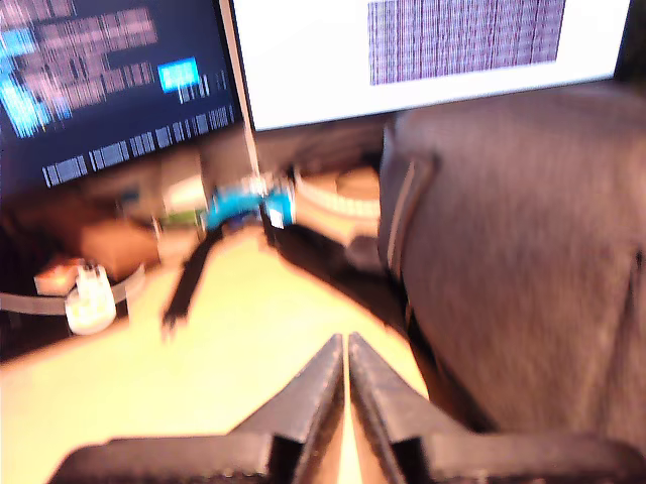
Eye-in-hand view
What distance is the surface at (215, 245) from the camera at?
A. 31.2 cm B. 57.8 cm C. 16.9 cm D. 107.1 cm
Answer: B. 57.8 cm
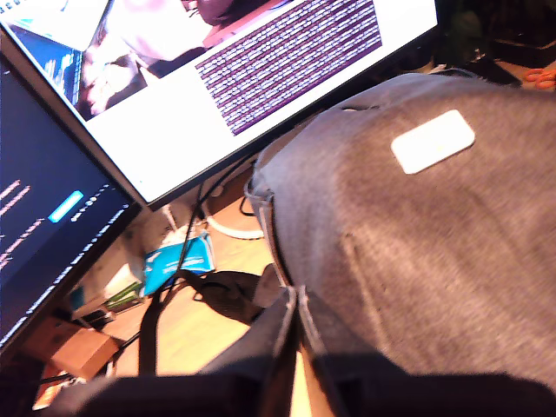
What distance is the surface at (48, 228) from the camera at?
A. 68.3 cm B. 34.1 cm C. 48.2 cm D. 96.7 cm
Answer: C. 48.2 cm
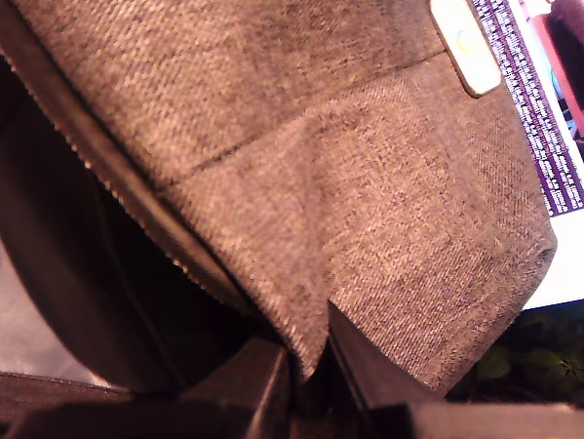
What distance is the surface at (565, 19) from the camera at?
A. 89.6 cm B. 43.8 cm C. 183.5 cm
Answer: B. 43.8 cm
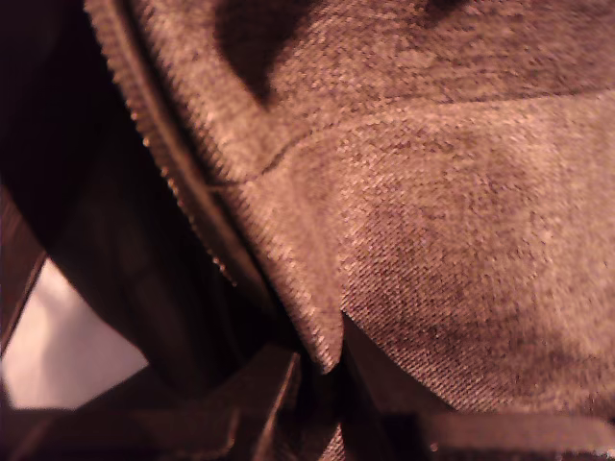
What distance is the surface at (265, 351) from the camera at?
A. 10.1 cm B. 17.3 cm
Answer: A. 10.1 cm
